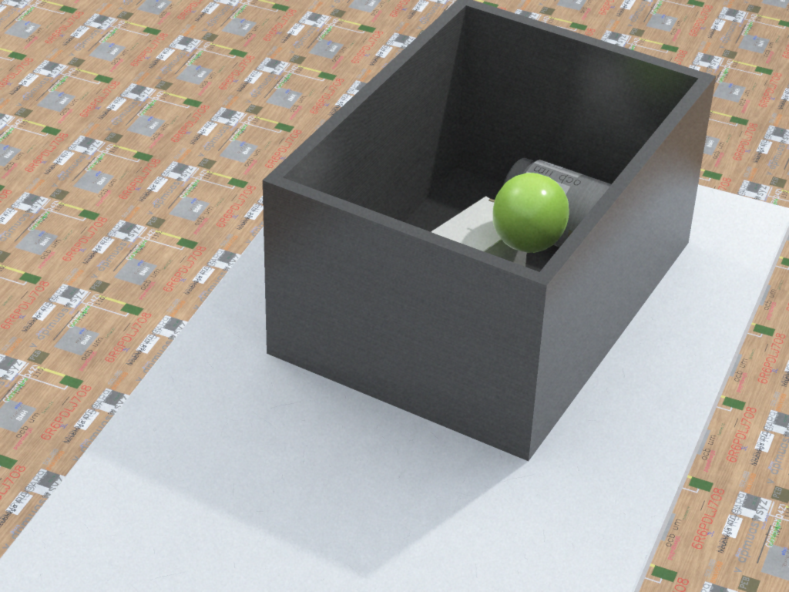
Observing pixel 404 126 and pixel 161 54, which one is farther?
pixel 161 54

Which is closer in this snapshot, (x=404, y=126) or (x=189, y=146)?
(x=404, y=126)

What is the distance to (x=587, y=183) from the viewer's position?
1963 millimetres

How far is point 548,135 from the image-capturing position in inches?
79.75

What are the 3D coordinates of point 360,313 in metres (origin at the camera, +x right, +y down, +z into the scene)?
(-0.032, 0.017, 1.762)

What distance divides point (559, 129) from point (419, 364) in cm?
39.0

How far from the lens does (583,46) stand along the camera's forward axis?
1935 mm

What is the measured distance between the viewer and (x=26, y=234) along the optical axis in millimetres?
3181

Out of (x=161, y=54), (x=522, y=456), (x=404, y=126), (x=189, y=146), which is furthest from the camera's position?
(x=161, y=54)

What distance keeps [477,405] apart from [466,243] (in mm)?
211

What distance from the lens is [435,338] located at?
1728 millimetres

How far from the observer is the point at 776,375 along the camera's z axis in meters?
2.951

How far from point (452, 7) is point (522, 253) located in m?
0.281

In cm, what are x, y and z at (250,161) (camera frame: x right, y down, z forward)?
(-26.6, -24.8, 336.6)

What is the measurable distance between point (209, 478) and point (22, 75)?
2009 millimetres

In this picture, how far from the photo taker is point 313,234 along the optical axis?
1.733 metres

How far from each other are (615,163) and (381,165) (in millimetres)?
266

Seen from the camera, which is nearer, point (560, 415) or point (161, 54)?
point (560, 415)

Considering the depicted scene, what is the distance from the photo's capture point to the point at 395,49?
367.5 cm

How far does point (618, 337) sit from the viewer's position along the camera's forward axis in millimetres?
1898

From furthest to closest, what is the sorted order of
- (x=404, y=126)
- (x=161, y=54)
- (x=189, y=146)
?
(x=161, y=54) → (x=189, y=146) → (x=404, y=126)

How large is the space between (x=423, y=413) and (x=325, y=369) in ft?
0.371

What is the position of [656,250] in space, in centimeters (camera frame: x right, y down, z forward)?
(27.5, -4.7, 191.4)
